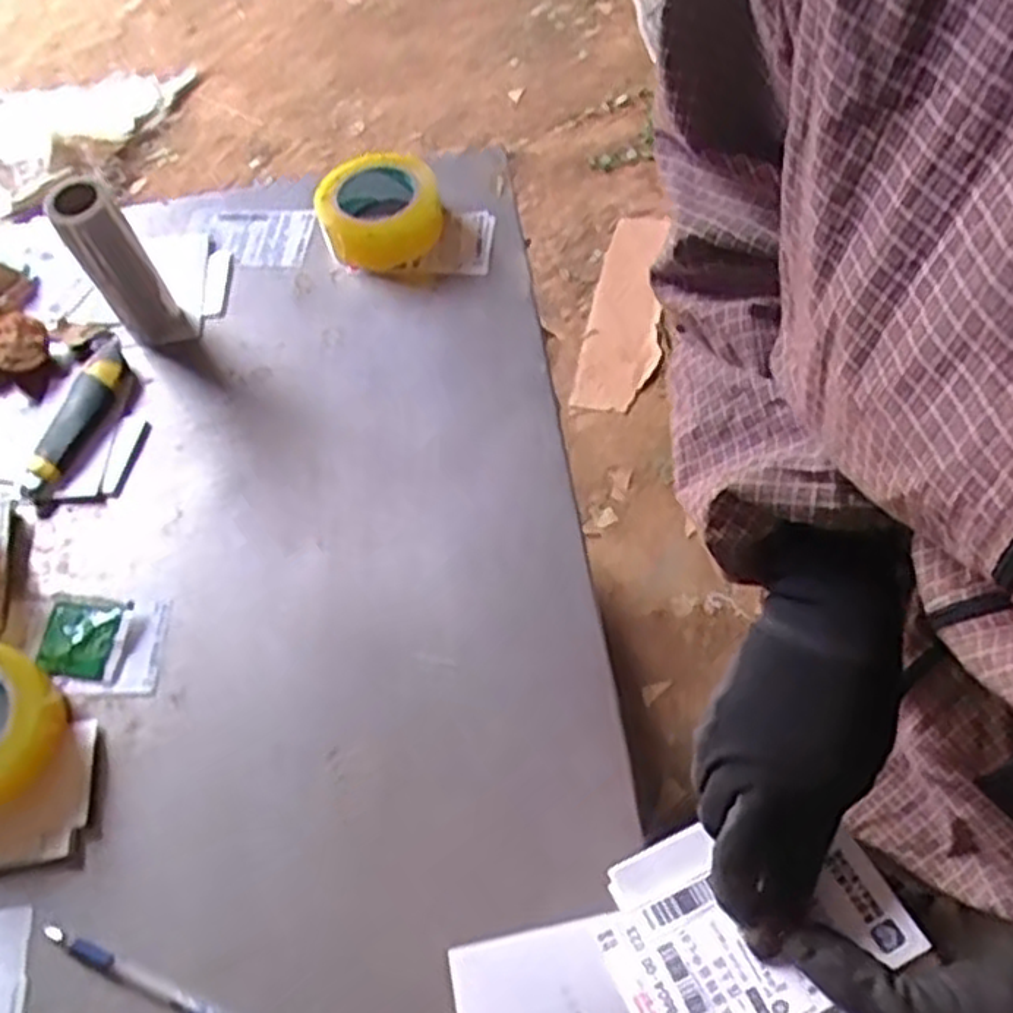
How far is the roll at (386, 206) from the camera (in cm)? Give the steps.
Edge pixels: (314, 210), (443, 210)
Real span ≈ 12.2 cm
Span in pixels = 443 - 314 = 129 px
Focal length ≈ 940 px
Distance = focal length · real span / span in pixels = 940 · 12.2 / 129 = 88.9 cm
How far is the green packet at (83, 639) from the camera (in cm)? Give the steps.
Edge pixels: (96, 599), (70, 679)
Real span ≈ 6.3 cm
Span in pixels = √((96 - 70)² + (679 - 599)²) = 84 px
Distance = focal length · real span / span in pixels = 940 · 6.3 / 84 = 70.5 cm
